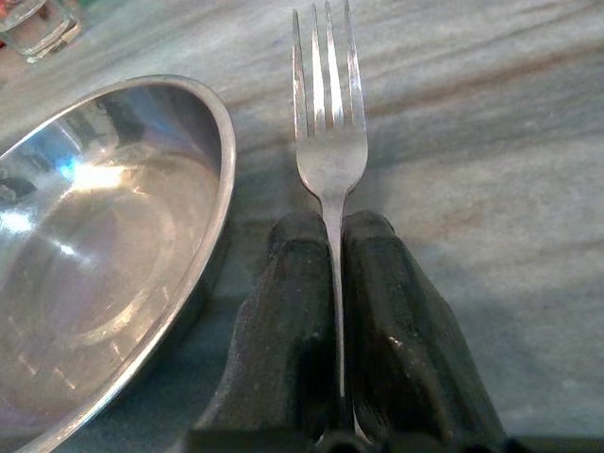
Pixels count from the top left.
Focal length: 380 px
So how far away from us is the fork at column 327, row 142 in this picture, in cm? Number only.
12.9

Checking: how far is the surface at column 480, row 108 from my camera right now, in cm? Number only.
12.5

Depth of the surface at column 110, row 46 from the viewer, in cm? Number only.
29.1

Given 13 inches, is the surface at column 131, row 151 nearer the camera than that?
Yes.

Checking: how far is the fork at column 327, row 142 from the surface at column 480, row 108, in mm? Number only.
51

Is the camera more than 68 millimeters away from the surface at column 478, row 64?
Yes.

